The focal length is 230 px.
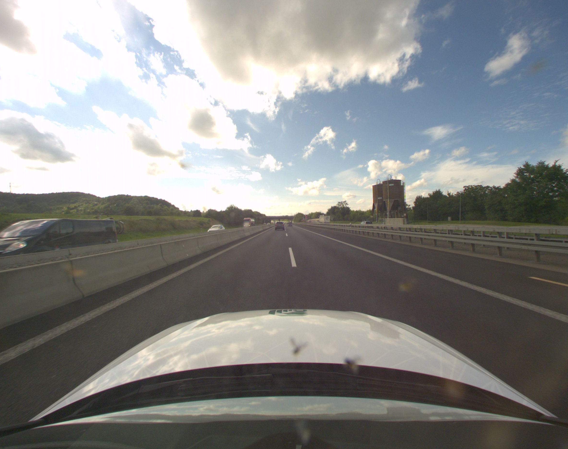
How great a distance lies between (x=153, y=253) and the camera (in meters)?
7.96

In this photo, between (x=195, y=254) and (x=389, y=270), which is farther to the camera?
(x=195, y=254)

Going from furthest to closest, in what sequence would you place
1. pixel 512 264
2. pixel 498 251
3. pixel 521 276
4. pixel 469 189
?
1. pixel 469 189
2. pixel 498 251
3. pixel 512 264
4. pixel 521 276

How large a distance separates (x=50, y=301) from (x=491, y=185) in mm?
82192

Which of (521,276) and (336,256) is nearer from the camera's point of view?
(521,276)

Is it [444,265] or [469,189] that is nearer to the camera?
[444,265]

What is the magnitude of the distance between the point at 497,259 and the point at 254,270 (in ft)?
29.0

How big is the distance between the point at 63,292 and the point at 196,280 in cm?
256

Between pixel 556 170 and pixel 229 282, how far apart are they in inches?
2469

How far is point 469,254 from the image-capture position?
10084mm

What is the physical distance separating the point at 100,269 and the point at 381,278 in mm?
6965

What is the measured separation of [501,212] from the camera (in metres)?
51.3

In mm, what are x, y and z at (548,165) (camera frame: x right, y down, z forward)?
(49545, -10885, 43488)

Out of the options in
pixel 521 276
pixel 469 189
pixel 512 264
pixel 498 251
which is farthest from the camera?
pixel 469 189

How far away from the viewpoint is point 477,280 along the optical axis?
18.8ft

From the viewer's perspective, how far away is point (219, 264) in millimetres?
8689

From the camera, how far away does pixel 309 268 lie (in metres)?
7.63

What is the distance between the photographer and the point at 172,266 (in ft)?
27.4

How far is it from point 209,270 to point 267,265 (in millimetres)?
1969

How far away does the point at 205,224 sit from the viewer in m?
73.5

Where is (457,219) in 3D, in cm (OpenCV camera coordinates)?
(5367, -150, 7223)

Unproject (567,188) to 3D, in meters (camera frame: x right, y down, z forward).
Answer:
(48.44, -6.06, 39.81)

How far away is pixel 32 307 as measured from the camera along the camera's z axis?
157 inches
